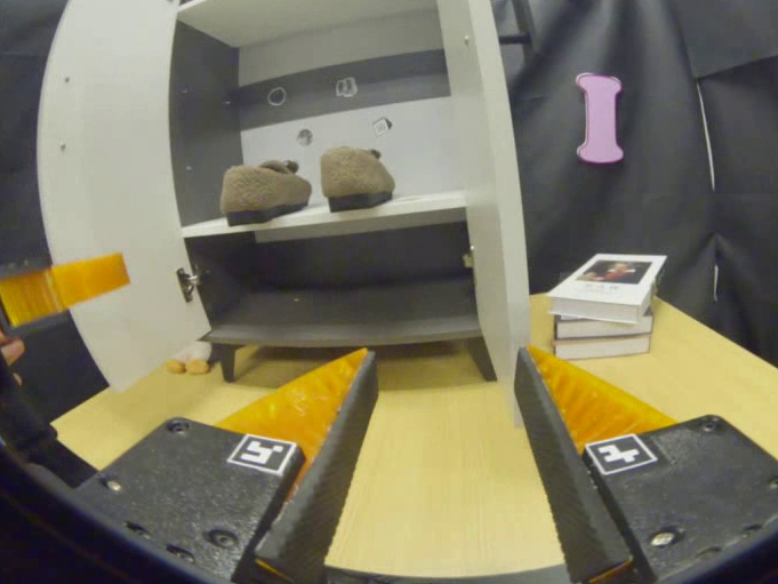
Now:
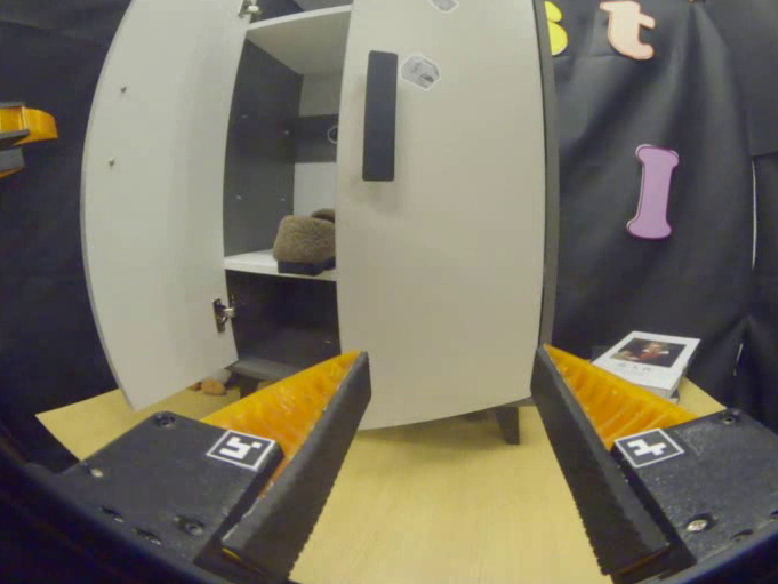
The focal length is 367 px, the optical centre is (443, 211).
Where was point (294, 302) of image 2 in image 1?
[260, 267]
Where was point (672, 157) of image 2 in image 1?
[614, 83]
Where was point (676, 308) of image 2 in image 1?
[640, 229]
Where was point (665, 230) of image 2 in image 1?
[617, 154]
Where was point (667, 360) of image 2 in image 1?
[634, 278]
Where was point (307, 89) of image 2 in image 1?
[244, 60]
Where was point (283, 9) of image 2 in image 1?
out of view
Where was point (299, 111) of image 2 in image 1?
[239, 81]
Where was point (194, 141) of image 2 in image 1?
[139, 119]
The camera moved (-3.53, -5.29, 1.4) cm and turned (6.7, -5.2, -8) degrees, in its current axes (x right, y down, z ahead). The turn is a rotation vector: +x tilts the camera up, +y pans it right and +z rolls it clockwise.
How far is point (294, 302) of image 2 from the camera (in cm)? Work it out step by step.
In image 1: (260, 267)
Lens distortion: too large to triangulate
Depth: about 76.4 cm
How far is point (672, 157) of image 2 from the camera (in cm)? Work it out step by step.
In image 1: (614, 83)
Lens distortion: too large to triangulate
Depth: about 89.9 cm
